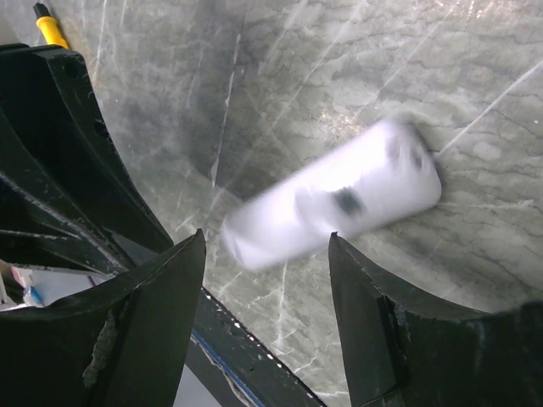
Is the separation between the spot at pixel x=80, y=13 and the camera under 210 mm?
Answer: no
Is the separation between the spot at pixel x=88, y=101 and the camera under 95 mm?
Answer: no
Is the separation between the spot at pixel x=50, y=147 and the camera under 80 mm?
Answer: no
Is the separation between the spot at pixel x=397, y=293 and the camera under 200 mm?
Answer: yes
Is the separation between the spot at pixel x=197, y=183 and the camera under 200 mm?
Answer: no
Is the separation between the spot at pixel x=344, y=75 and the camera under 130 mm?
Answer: no
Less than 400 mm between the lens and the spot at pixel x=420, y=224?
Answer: yes
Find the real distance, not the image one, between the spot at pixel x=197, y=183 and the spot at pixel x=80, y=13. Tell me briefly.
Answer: Just about 218 mm.
